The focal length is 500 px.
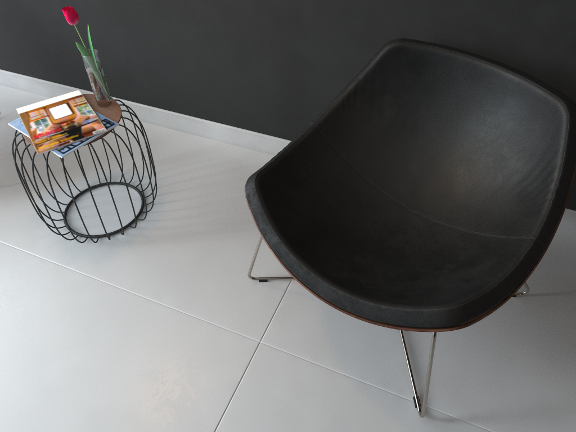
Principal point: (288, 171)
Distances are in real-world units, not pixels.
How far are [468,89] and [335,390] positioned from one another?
972 millimetres

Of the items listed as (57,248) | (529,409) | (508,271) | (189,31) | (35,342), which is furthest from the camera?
(189,31)

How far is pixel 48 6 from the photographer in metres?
2.22

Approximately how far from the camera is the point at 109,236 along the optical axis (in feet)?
6.10

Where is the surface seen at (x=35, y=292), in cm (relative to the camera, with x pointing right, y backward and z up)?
(-86, -168, -41)

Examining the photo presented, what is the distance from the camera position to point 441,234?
1443 mm

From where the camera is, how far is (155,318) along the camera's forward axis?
1.60m

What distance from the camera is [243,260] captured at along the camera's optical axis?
5.83 feet

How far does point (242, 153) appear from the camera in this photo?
2241 millimetres

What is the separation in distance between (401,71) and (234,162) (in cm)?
90

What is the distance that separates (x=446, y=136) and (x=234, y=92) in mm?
930

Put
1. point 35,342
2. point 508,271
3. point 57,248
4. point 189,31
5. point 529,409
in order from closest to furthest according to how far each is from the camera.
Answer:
point 508,271 → point 529,409 → point 35,342 → point 57,248 → point 189,31

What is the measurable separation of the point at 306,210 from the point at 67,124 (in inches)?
33.4

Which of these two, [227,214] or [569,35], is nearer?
[569,35]

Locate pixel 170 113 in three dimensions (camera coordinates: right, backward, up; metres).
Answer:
(-0.55, -2.32, 0.27)

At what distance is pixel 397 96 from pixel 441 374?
855mm

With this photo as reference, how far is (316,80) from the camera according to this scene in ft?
6.23

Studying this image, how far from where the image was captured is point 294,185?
4.96 ft

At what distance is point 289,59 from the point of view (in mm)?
1891

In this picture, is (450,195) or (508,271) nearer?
(508,271)

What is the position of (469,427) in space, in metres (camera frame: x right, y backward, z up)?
(0.49, -1.34, -0.69)

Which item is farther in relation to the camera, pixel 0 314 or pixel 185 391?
pixel 0 314

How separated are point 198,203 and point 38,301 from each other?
66cm
